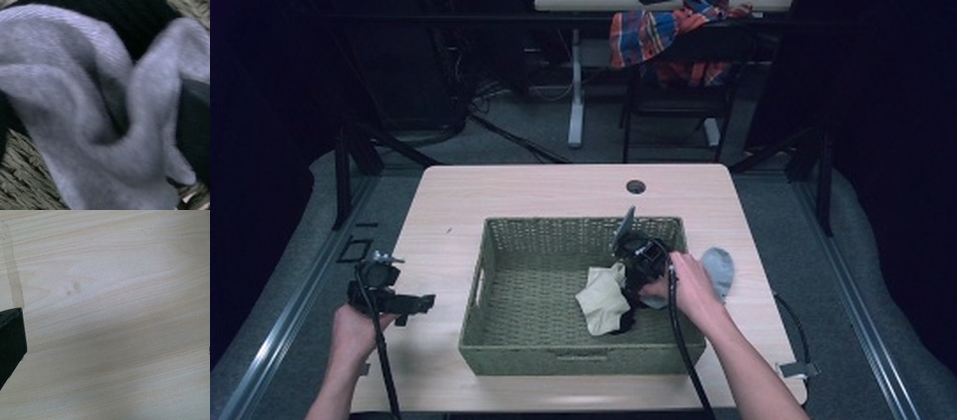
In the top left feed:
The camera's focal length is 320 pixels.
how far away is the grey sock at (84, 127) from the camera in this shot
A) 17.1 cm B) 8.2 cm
B)

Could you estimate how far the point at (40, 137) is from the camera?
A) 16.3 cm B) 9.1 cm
B)

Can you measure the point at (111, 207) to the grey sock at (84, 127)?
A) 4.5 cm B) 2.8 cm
B)

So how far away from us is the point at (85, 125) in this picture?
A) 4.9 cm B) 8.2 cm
B)

